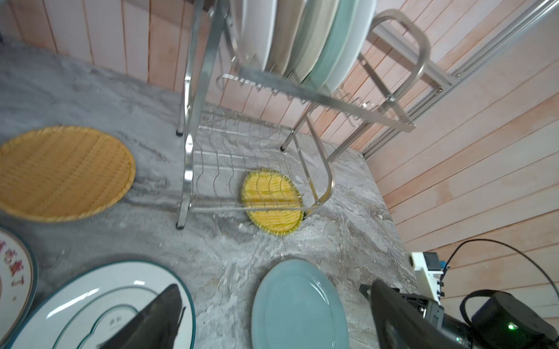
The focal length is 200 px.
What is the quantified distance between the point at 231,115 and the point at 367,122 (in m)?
0.408

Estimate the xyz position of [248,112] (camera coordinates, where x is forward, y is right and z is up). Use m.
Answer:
(0.699, -0.110, 0.203)

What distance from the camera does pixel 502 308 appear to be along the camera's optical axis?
11.52 inches

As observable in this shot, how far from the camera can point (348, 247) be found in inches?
22.84

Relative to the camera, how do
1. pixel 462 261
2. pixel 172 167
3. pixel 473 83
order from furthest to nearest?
pixel 473 83
pixel 462 261
pixel 172 167

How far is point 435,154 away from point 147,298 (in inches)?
36.76

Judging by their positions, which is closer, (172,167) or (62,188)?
(62,188)

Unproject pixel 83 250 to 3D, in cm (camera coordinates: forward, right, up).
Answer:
(29.9, -30.6, -11.1)

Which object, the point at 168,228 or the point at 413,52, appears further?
the point at 413,52

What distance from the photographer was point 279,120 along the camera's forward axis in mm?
751

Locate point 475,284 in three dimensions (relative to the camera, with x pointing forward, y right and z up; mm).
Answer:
(606, 589, -308)

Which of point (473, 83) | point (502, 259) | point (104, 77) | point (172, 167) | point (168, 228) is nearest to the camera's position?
point (168, 228)

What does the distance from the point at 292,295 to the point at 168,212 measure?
0.984ft

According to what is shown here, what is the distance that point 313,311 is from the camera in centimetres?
42.1

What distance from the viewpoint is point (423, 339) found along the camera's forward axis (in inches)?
2.39

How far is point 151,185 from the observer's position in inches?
15.82

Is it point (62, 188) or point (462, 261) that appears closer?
point (62, 188)

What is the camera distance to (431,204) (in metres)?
0.734

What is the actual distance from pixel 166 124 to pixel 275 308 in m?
0.465

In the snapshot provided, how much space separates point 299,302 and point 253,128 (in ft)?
1.547

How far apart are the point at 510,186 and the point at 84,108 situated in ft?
3.606

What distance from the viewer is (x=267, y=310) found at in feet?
1.219

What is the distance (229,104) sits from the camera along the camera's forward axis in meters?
0.661
